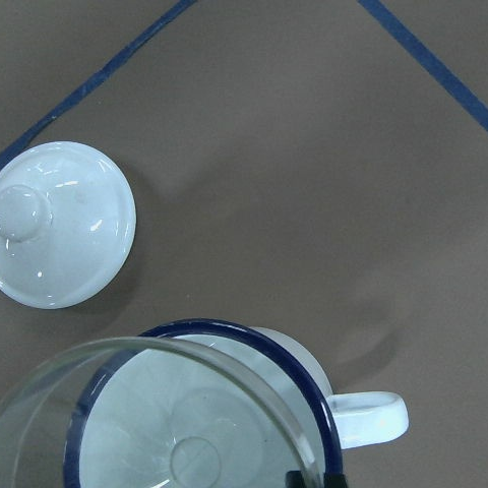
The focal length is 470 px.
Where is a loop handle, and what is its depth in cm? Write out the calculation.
Position in the image: (369, 417)
Edge pixels: (365, 393), (374, 444)
Span in the image = sqrt((374 - 365)^2 + (444 - 393)^2) = 52 px
True span ≈ 2.4 cm
Distance = focal length * true span / span in the image = 470 * 2.4 / 52 = 21.7 cm
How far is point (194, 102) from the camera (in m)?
0.31
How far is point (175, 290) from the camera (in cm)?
29.4
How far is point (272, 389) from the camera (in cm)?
18.2
